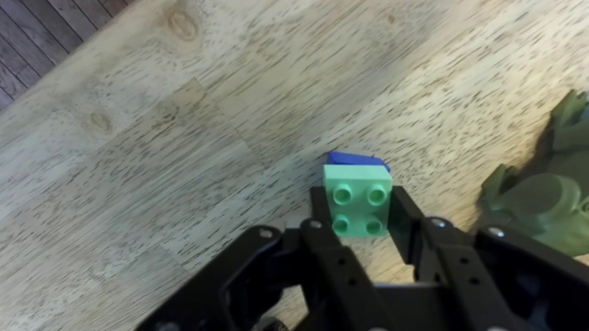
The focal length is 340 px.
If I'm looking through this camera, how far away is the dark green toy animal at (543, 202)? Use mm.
170 mm.
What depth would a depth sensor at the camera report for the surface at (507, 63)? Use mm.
Roughly 182 mm from the viewpoint.
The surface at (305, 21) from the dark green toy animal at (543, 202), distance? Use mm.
I'd say 150 mm.
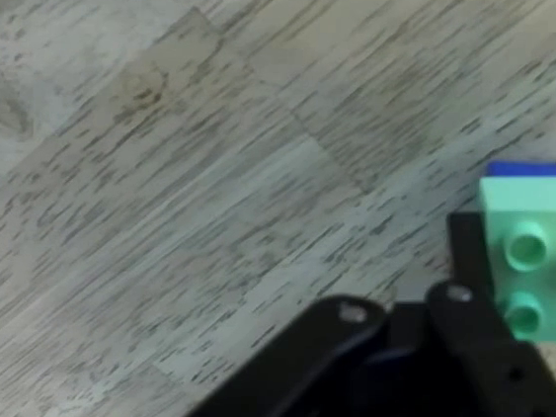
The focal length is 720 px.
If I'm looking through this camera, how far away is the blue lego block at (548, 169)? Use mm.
170 mm.
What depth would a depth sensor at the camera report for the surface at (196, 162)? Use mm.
Roughly 191 mm from the viewpoint.
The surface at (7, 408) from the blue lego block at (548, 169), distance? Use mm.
I'd say 169 mm.
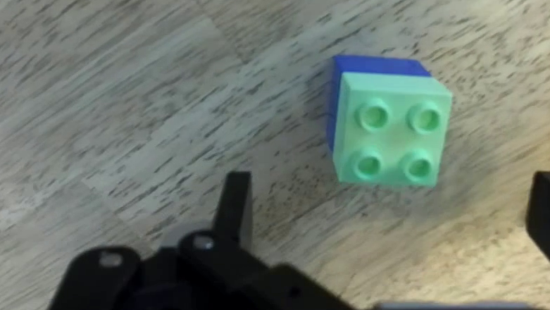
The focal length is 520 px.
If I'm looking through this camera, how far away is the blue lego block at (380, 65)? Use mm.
172 mm.
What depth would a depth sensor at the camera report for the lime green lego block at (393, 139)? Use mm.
Roughly 155 mm from the viewpoint.
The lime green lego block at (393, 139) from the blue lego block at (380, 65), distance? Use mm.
I'd say 31 mm.
